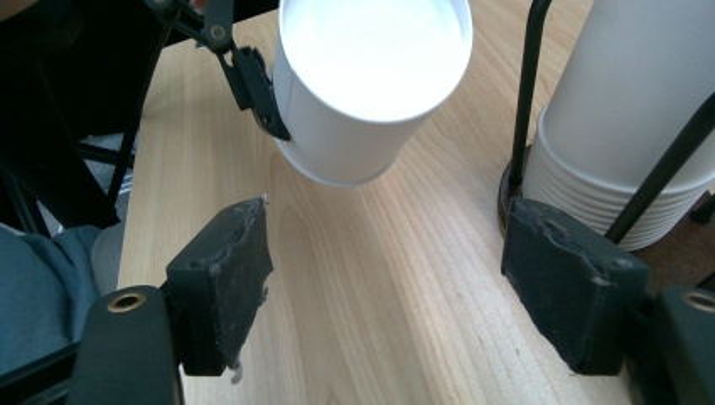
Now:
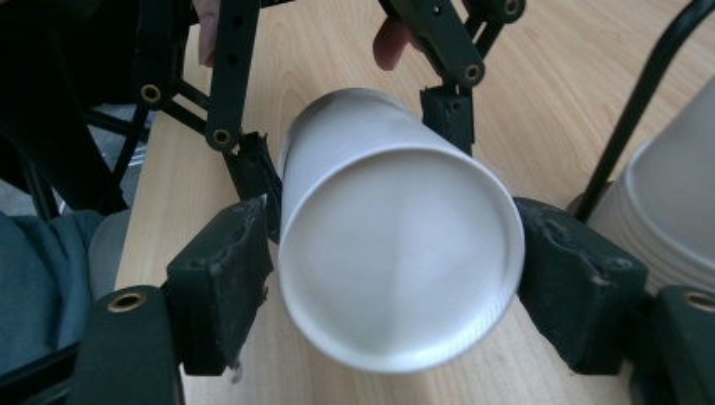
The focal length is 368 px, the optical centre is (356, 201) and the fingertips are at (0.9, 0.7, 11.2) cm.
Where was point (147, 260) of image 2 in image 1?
[144, 261]
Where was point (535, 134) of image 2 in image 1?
[481, 107]
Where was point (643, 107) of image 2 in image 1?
[537, 53]
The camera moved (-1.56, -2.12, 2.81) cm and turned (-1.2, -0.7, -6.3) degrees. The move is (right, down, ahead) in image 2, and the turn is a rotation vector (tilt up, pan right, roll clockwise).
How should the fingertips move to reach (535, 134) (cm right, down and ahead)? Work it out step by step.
In image 1: (481, 107)
Lens distortion: small
With the camera's turn undone = (481, 107) rotated by (1.2, 0.7, 6.3) degrees = (497, 113)
Disparity in x = 497 - 535 = -38 px
Pixels from centre = 497 - 356 = 141 px
Depth = (focal length * move right - pixels from centre * move ahead) / disparity = (368 * (-1.56) - 141 * 2.81) / (-38) = (-574.08 - 396.21) / (-38) = -970.29 / (-38) = 25.5 cm
Right of the camera = (x - centre x) * depth / focal length = (535 - 356) * 25.5 / 368 = 12.4 cm
Down from the camera = (y - centre y) * depth / focal length = (134 - 201) * 25.5 / 368 = -4.6 cm
Offset = (right, down, depth) - fingertips = (12.4, -4.6, 25.5) - (0.9, 0.7, 11.2) = (11.5, -5.3, 14.3) cm
Between the fingers? no
